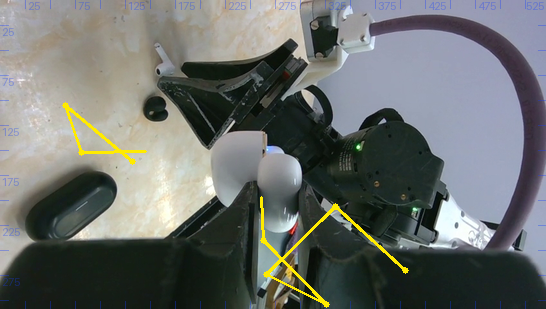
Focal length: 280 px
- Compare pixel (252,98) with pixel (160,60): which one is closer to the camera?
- It looks like pixel (252,98) is nearer.
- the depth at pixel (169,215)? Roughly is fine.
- Estimated at 36 cm.
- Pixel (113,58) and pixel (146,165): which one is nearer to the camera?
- Pixel (113,58), I think.
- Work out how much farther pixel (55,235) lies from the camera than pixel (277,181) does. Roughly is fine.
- 7 cm farther.
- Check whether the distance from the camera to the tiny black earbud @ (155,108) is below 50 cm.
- Yes.
